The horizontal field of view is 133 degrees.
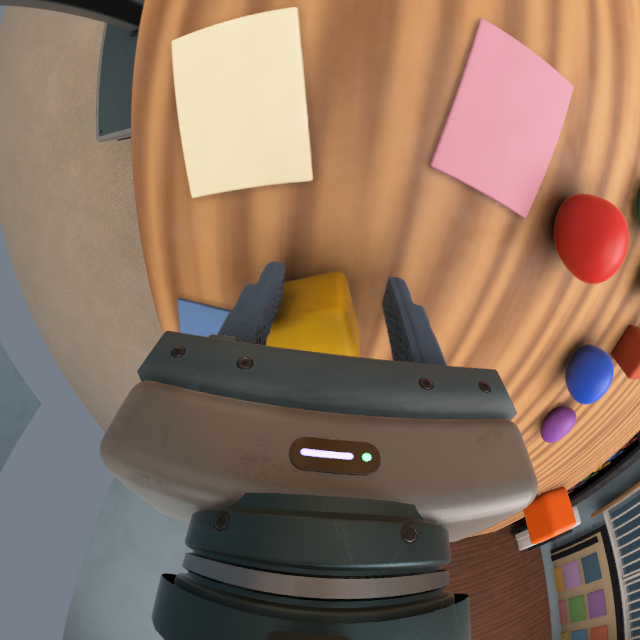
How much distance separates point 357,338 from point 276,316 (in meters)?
0.056

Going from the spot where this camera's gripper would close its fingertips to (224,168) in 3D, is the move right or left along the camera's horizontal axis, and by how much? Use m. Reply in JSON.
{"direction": "left", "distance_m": 0.065}

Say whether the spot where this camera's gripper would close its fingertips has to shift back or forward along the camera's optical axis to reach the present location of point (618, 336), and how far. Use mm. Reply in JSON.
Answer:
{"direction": "forward", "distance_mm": 24}

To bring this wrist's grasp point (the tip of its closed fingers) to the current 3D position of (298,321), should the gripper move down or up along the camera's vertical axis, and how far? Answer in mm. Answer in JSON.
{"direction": "down", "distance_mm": 22}

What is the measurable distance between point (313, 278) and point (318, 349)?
4.9 centimetres

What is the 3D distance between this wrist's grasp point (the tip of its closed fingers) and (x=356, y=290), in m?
0.028

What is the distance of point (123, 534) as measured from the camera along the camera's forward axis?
54.75 inches

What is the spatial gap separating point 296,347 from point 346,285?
0.049m

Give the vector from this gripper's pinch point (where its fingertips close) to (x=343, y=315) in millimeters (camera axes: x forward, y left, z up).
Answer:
(-24, -3, -19)

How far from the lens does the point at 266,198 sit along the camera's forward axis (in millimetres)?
152

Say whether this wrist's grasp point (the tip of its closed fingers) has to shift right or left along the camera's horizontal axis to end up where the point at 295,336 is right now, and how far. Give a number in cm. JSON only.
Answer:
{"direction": "left", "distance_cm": 2.2}

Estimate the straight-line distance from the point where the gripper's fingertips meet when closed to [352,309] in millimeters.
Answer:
23

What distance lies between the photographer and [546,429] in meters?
0.254

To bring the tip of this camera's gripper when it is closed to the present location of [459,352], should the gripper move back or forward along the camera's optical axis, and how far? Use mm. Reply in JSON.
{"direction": "forward", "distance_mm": 49}

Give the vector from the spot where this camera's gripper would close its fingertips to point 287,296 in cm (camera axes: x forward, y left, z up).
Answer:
(0.0, 2.8, -0.8)

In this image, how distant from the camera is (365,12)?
8.0 centimetres

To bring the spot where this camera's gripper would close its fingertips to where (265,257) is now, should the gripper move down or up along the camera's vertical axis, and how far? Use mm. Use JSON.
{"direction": "up", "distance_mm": 19}

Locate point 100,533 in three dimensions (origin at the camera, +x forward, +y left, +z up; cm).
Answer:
(130.8, 188.9, -183.7)

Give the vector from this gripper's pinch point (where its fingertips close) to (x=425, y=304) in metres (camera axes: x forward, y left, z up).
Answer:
(0.025, -0.067, -0.011)

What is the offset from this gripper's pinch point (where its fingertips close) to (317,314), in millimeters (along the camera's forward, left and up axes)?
(-23, 10, -19)
